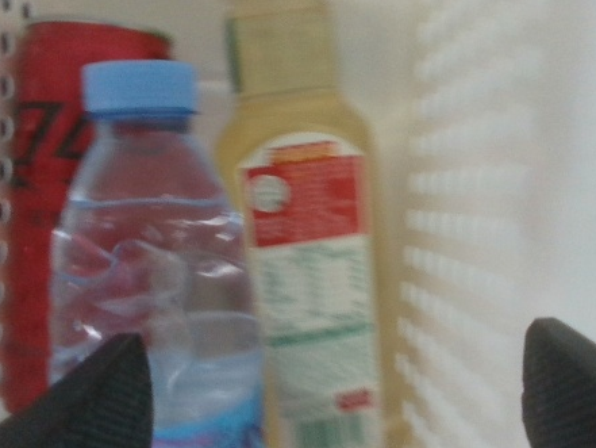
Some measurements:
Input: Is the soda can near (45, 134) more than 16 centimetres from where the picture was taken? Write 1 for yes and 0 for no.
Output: 1
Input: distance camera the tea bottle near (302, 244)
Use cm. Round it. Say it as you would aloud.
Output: twenty-one centimetres
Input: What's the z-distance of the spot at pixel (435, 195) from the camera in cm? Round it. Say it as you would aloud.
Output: twenty-eight centimetres
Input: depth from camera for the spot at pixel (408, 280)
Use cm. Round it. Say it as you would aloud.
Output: twenty-eight centimetres
